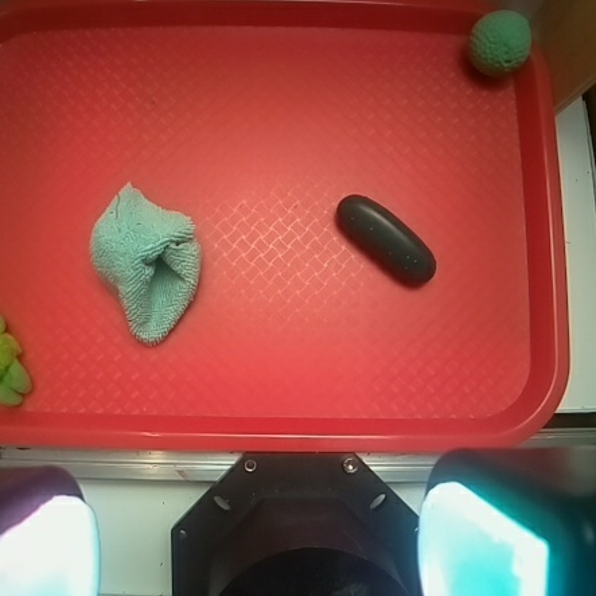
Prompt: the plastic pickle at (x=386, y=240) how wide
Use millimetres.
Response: 29 millimetres.

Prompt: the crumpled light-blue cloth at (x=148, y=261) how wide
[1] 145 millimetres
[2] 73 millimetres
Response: 2

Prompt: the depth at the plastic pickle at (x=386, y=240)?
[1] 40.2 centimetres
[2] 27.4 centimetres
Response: 2

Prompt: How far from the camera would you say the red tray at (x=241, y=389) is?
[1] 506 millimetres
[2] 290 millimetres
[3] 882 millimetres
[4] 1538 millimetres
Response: 2

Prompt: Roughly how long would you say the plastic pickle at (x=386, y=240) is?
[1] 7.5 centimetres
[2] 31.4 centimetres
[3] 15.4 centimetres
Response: 1

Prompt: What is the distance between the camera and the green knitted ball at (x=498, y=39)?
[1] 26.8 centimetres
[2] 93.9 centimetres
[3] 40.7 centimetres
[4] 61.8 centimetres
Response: 1

